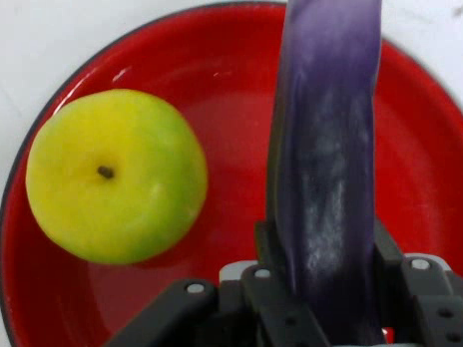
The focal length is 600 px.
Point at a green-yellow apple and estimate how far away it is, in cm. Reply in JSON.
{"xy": [118, 175], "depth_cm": 25.2}
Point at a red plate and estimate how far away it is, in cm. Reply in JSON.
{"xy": [207, 59], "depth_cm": 31.2}
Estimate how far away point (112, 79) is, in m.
0.299
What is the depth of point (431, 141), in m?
0.302
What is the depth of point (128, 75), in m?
0.302
